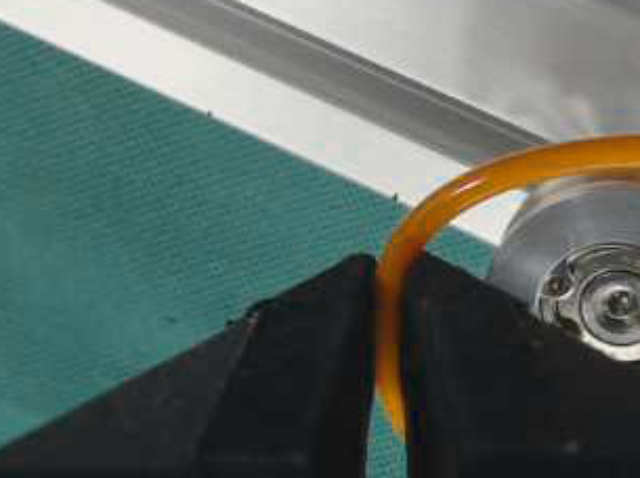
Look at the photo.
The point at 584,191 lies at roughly 6.4 in from the camera.
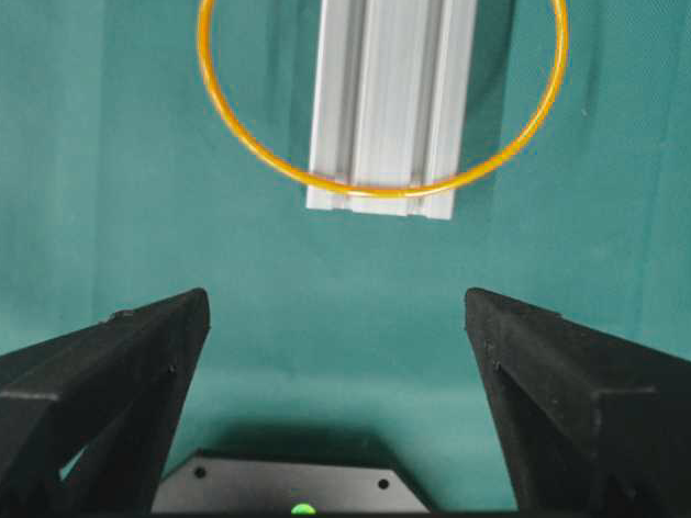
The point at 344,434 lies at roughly 13.5 in from the camera.
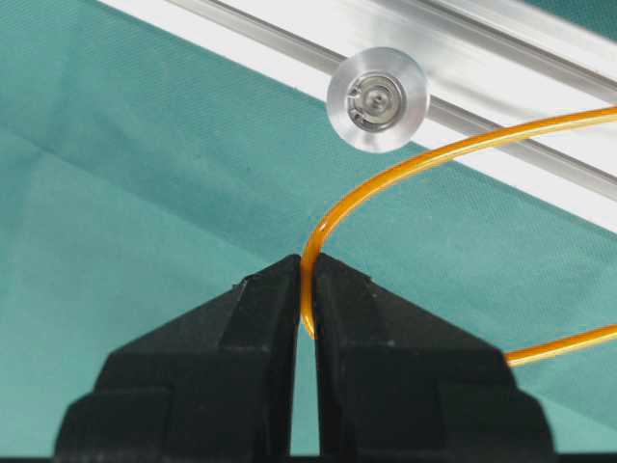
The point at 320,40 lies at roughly 9.6 in from the camera.
